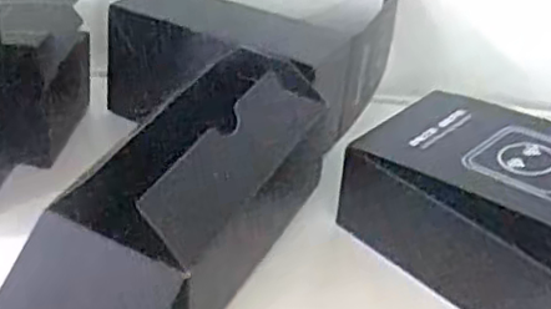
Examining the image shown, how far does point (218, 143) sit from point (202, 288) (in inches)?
3.62

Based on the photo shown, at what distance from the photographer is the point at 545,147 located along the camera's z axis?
51.6 cm

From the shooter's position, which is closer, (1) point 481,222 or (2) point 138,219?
(2) point 138,219

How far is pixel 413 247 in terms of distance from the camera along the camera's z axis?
0.540 meters

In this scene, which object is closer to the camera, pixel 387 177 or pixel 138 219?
pixel 138 219

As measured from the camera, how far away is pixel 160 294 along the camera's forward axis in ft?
1.427

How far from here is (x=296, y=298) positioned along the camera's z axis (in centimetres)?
51.8

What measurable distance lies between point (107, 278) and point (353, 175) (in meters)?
0.179

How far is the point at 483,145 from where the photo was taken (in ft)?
1.720

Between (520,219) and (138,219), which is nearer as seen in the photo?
(138,219)

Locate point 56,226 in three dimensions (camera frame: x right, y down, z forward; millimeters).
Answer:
(-126, 41, 459)

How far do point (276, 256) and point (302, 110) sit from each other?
0.324ft

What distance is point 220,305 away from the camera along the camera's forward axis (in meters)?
0.517

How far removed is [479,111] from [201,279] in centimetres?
21.8

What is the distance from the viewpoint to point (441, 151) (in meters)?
0.525

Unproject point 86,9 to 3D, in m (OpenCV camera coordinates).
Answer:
(-0.200, -0.153, 0.835)

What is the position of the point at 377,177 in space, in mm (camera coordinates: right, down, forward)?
(65, 15, 523)

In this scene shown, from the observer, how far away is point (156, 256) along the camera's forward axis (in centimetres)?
43.6

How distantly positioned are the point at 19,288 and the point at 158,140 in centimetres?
11.8

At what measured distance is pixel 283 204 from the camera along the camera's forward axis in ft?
1.771

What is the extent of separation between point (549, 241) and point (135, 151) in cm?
25.0
